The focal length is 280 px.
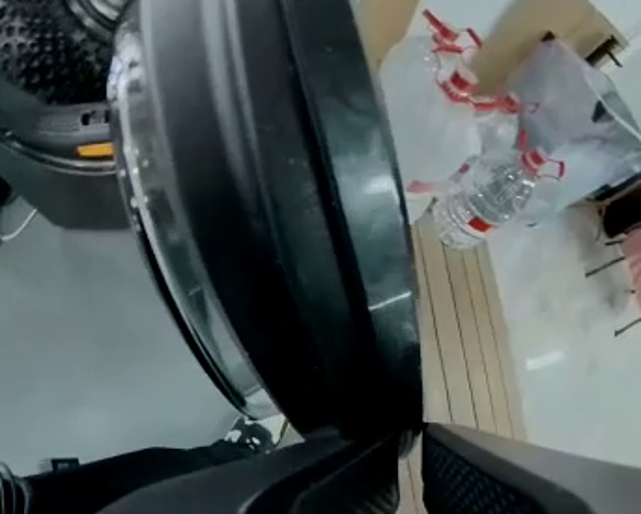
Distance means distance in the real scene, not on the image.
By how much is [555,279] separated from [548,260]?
121 millimetres

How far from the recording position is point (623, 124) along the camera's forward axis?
0.572m

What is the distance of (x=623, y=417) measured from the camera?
947mm

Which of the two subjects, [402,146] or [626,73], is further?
[626,73]

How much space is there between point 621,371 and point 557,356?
757 mm

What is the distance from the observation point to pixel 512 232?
1.301 metres

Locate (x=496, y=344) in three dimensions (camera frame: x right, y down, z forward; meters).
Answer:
(0.680, 0.345, 0.929)

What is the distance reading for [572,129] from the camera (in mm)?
686

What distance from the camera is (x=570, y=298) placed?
3.976 ft

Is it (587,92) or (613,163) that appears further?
(613,163)

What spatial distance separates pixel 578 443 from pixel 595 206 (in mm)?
1760

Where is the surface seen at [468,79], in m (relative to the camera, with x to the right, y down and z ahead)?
(0.299, -0.410, 0.526)

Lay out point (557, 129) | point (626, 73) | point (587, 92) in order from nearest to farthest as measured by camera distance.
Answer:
point (587, 92), point (557, 129), point (626, 73)

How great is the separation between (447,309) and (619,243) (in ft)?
6.096

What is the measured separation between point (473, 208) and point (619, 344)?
5.465ft

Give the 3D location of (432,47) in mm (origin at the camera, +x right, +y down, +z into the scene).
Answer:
(266, -589, 656)

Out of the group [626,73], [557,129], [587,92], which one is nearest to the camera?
[587,92]

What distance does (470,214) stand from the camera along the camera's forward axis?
0.870 m

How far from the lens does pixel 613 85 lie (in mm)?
774

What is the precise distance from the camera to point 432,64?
1.826ft

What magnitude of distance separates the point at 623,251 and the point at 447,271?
129.4 centimetres

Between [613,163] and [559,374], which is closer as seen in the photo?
[613,163]

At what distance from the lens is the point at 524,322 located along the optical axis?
3.608 ft
